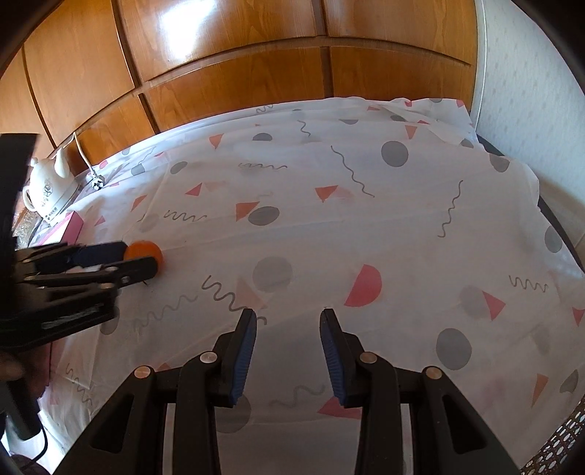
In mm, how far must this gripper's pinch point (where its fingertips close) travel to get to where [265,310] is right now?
31

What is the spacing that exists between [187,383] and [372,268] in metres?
0.145

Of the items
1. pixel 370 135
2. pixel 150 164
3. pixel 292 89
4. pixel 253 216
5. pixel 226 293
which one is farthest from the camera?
pixel 292 89

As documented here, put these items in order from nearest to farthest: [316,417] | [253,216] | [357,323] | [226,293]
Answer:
[316,417] < [357,323] < [226,293] < [253,216]

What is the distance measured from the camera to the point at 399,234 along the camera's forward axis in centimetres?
17.9

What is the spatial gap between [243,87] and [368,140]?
300 mm

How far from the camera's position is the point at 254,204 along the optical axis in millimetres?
230

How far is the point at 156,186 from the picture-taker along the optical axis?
29.2 cm

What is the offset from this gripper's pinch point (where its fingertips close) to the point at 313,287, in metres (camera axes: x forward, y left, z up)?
(0.031, -0.017, 0.013)

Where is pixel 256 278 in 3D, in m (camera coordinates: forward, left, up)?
(0.173, 0.024, -0.018)

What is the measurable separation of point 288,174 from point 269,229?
0.296ft

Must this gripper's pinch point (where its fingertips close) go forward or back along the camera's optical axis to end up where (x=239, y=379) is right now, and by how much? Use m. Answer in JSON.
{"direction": "back", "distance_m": 0.056}

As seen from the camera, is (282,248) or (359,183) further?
(359,183)

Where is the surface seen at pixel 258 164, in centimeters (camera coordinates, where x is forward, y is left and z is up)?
(28.0, 3.8, 12.0)

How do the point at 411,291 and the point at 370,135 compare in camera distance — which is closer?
the point at 411,291

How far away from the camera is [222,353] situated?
0.268 feet

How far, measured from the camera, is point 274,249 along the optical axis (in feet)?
0.617

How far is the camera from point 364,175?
232 mm

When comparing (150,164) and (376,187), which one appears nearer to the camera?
(376,187)

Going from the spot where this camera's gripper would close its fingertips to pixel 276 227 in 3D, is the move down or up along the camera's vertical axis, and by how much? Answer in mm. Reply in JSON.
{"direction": "up", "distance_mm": 61}

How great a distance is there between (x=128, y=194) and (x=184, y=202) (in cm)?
15.1

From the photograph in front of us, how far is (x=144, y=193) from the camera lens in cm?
29.0

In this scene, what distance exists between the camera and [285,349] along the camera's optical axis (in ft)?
0.441

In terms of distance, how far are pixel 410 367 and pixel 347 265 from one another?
8.9 centimetres

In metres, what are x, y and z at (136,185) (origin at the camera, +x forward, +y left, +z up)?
(0.310, 0.259, 0.119)

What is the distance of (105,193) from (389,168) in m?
0.470

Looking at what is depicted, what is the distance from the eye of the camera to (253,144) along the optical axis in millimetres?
304
